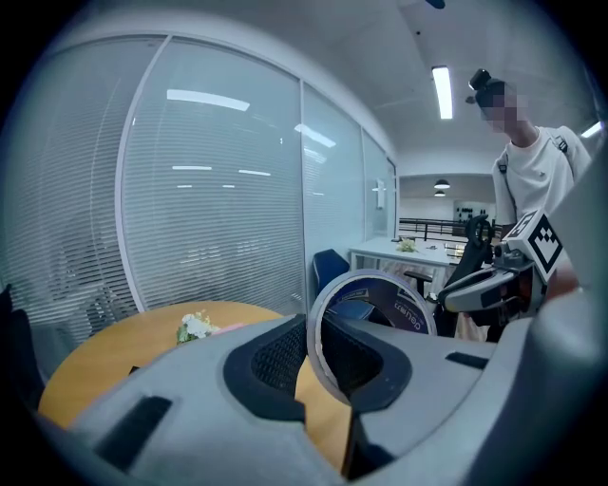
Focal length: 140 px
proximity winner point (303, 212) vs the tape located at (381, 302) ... the tape located at (381, 302)
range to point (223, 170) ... 26 inches
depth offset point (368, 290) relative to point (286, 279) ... -36 inches
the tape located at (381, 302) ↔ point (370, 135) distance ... 99 inches
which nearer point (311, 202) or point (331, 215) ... point (311, 202)
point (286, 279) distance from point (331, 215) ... 27 inches
